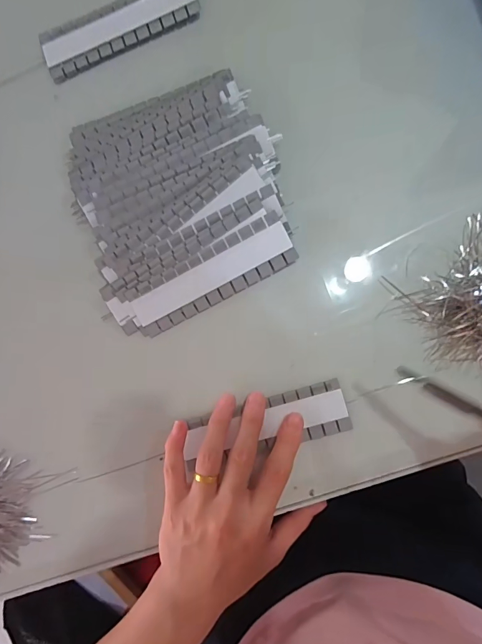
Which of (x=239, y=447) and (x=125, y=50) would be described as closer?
(x=239, y=447)

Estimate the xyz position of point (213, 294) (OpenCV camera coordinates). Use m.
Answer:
(-0.021, -0.020, 0.291)

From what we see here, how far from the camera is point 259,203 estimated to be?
286 mm

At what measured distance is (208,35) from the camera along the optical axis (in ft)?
1.021

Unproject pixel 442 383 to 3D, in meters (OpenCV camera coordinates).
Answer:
(0.144, 0.045, 0.281)

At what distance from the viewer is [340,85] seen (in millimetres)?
303

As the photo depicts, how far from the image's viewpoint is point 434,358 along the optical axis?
0.281m

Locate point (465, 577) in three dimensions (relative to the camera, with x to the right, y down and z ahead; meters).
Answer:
(0.216, 0.247, 0.366)

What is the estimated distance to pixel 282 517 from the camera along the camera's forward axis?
0.285m

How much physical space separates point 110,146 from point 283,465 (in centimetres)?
26.6

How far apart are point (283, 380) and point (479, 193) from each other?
18.9 cm

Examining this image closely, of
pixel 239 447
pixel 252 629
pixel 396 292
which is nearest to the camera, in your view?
pixel 239 447

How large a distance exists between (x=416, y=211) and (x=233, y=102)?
0.507 feet

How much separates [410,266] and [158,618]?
30.5 centimetres

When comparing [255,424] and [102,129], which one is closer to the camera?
[255,424]

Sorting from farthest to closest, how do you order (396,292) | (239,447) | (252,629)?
(252,629)
(396,292)
(239,447)

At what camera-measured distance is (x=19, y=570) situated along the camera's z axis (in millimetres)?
285

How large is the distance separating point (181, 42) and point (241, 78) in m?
0.058

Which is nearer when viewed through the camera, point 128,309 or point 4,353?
point 128,309

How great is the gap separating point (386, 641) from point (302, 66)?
44.3cm

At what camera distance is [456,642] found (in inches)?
11.69

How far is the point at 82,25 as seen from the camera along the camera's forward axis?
31.0 centimetres

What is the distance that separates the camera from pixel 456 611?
0.319 meters
